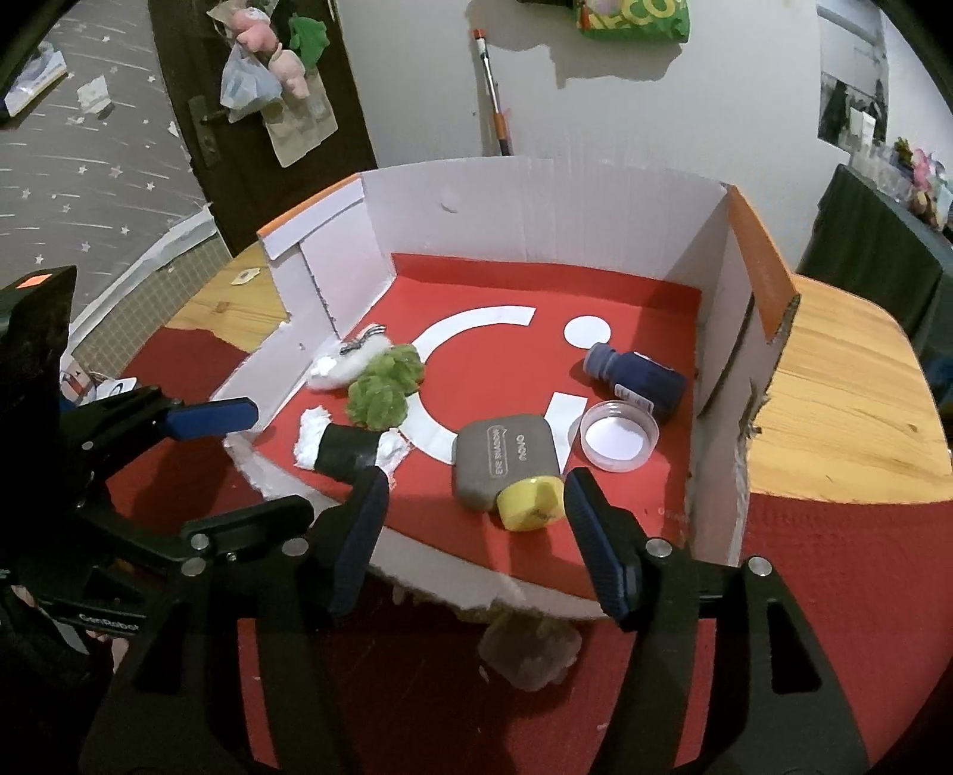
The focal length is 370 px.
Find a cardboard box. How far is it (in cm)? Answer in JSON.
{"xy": [666, 243], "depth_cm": 20.4}
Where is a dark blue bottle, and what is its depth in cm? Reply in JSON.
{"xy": [640, 380], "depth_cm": 17.9}
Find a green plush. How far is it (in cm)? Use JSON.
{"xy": [379, 405], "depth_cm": 20.0}
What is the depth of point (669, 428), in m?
0.18
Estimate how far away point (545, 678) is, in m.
0.11
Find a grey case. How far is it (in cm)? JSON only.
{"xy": [498, 453], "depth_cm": 17.0}
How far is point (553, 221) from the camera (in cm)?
23.4
